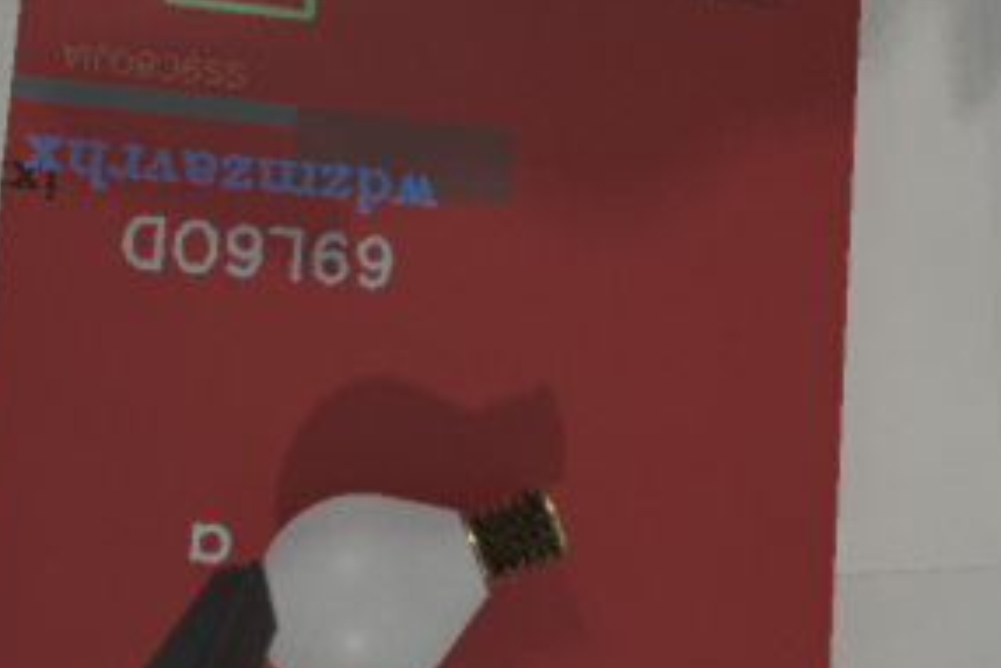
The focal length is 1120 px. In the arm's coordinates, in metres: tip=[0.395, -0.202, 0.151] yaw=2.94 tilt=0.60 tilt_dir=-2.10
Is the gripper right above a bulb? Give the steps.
Bulb: pixel (393, 585)
Where the gripper would land if it went straight down: (624, 530)
Gap right in the picture ≈ -0.040 m
Gap up in the picture ≈ -0.004 m
Picture right, in the arm's axes = (cos(yaw), sin(yaw)) = (cos(2.94), sin(2.94)) = (-0.980, 0.200)
Picture up, in the arm's axes = (-sin(yaw), cos(yaw)) = (-0.200, -0.980)
Move = gap right × picture right + gap up × picture up = -0.040 × (-0.980, 0.200) + (-0.004) × (-0.200, -0.980) = (0.040, -0.004) m
Goal = tip + move = (0.395, -0.202) + (0.040, -0.004) = (0.435, -0.206) m
Distance to move = √(0.040² + (-0.004)²) = 0.040 m
Lined up (within 0.02 m)? 0.040 ≥ 0.02, so no
